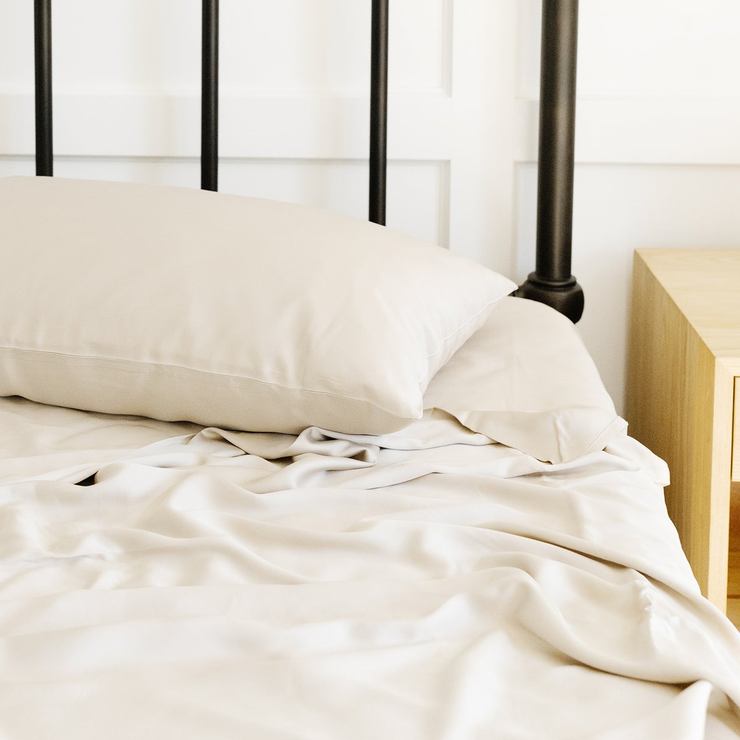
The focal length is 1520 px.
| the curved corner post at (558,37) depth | 1.51 m |
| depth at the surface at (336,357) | 1.16 m |
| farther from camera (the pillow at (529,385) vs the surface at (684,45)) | the surface at (684,45) |
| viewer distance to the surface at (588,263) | 1.64 m |
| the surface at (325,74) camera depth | 1.62 m |
